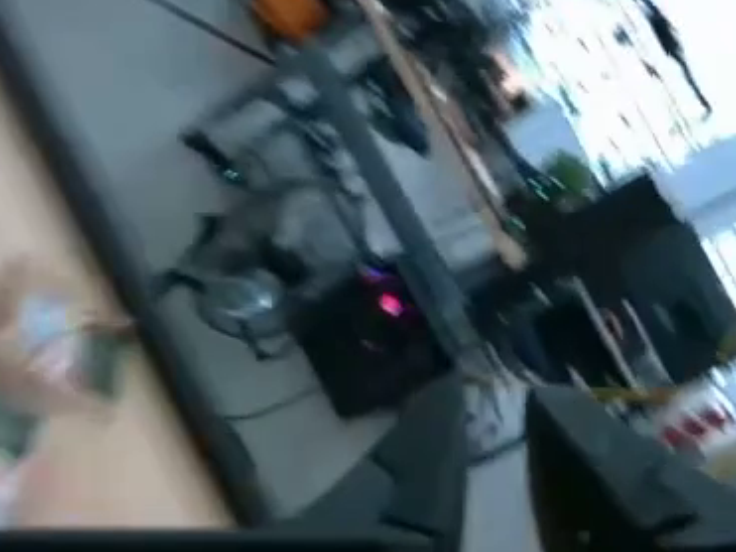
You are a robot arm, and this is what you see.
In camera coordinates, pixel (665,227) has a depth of 2.369 meters.
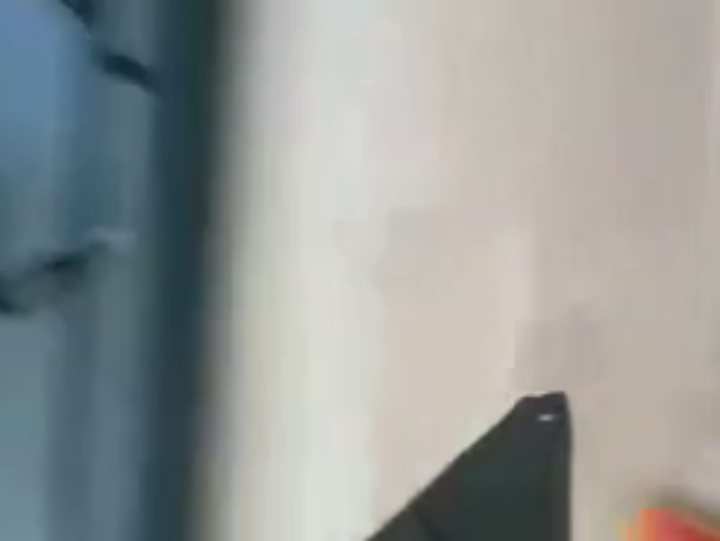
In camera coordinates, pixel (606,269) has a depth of 0.238 meters.
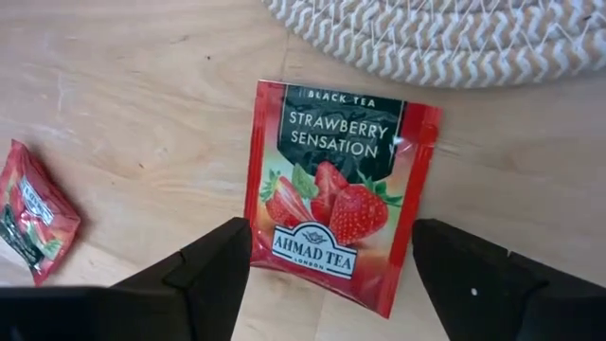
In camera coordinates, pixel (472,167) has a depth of 0.098 meters.
